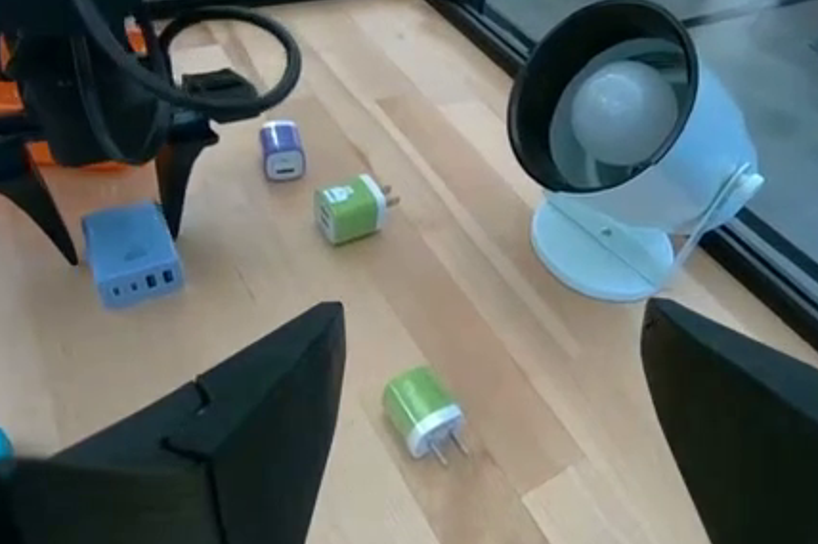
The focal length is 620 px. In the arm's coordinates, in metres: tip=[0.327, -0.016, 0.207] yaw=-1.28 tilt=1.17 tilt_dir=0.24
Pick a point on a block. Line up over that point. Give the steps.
Block: at (129, 243)
Spot straight below the gripper: below the picture
Gap right in the picture ≈ -0.173 m
Gap up in the picture ≈ 0.186 m
Picture right, in the arm's axes = (cos(yaw), sin(yaw)) = (cos(-1.28), sin(-1.28)) = (0.287, -0.958)
Picture up, in the arm's axes = (-sin(yaw), cos(yaw)) = (0.958, 0.287)
Move = gap right × picture right + gap up × picture up = -0.173 × (0.287, -0.958) + 0.186 × (0.958, 0.287) = (0.129, 0.219) m
Target = tip + move = (0.327, -0.016) + (0.129, 0.219) = (0.456, 0.203) m
Length of the move = √(0.129² + 0.219²) = 0.254 m
Already lined up (within 0.02 m)? 0.254 ≥ 0.02, so no
